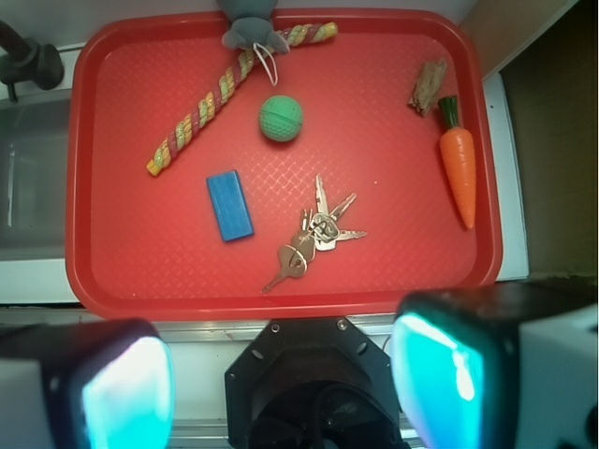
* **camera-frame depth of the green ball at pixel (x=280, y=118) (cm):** 28.6
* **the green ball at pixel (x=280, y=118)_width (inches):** 1.6
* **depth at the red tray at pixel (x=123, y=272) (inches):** 12.0
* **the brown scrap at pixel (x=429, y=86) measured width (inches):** 1.0
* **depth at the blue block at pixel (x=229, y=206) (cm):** 30.3
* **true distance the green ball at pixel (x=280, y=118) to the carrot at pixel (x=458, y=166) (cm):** 18.1
